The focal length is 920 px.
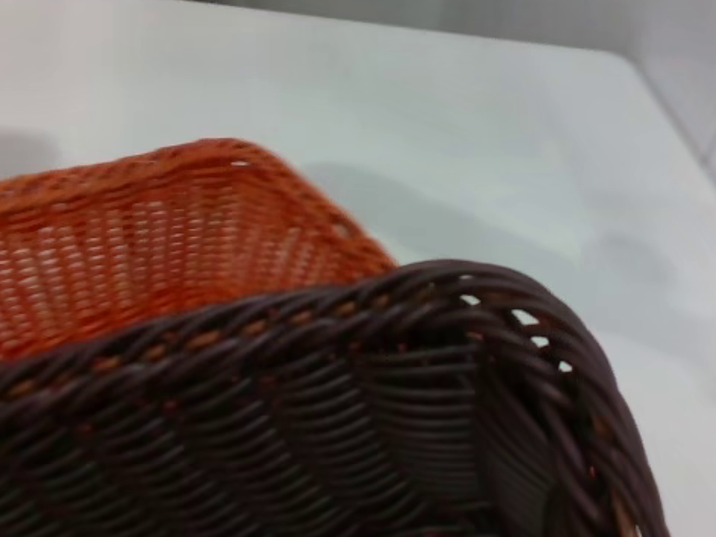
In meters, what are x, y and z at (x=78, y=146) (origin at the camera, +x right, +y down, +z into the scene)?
(-0.205, -0.090, 0.684)

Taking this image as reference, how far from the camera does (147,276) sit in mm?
565

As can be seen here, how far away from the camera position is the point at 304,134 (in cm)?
75.1

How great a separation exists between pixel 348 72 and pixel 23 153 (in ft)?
1.00

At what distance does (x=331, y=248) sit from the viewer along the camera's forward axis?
546mm

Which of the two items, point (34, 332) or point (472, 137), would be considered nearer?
point (34, 332)

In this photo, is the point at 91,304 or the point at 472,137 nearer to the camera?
the point at 91,304

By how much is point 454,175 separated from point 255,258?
9.01 inches

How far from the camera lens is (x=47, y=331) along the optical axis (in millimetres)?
538

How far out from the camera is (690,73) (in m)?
0.83

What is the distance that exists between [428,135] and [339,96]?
8.9 centimetres

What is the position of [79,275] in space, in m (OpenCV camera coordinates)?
(-0.162, 0.004, 0.544)

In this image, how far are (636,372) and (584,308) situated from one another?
6.2 cm

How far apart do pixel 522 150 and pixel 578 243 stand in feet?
0.41

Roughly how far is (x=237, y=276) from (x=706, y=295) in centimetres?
34.6

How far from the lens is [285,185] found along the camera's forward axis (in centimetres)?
55.7

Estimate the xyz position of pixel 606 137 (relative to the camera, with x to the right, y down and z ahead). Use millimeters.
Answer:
(226, -120, 829)

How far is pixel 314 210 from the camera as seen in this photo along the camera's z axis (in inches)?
21.66

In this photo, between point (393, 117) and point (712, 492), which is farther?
point (393, 117)

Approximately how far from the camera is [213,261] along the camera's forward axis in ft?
1.90

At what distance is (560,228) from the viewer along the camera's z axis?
70.9 centimetres
